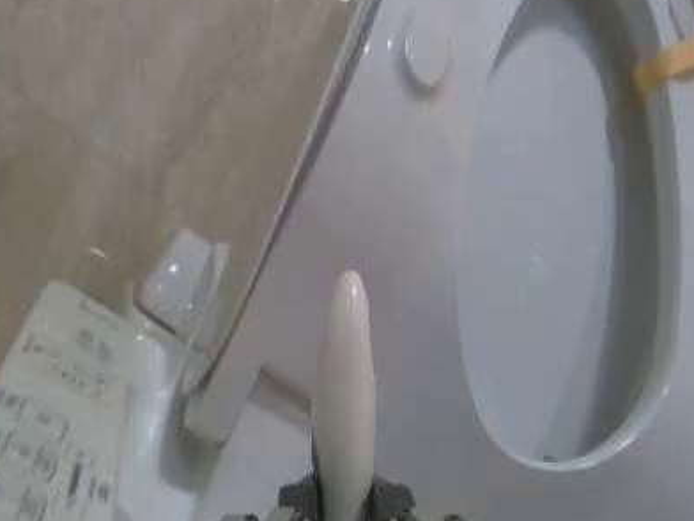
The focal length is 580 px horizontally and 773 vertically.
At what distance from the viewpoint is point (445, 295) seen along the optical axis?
0.34 meters

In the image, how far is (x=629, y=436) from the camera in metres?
0.42

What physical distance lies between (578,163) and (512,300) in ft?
0.37

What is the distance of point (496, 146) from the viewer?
18.37 inches

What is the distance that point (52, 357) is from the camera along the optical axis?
325mm

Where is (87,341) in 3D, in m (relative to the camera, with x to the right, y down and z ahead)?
(-0.171, 0.040, 0.367)

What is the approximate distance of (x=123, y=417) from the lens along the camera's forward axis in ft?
1.06

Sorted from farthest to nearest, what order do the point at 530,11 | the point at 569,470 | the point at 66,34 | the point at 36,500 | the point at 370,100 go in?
the point at 66,34, the point at 530,11, the point at 569,470, the point at 370,100, the point at 36,500

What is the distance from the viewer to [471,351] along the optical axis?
43.9cm

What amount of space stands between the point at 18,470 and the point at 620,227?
456 millimetres

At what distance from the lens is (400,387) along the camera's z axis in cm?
35.2

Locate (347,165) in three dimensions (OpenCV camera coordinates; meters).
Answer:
(0.000, -0.039, 0.326)

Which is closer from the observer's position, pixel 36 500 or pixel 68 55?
pixel 36 500

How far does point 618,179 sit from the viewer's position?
50.0 cm

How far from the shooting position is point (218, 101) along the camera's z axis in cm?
67.1

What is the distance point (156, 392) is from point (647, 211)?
1.299ft

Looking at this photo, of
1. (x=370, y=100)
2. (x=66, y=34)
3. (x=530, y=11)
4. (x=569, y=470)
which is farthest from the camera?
(x=66, y=34)

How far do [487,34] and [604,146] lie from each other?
0.19 m

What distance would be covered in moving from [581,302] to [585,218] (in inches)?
2.10

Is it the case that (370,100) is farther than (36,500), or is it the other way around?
(370,100)

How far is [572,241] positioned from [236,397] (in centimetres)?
30.3

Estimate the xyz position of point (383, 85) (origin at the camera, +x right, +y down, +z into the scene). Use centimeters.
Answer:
(2.0, -7.3, 33.3)

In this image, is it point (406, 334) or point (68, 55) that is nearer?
point (406, 334)
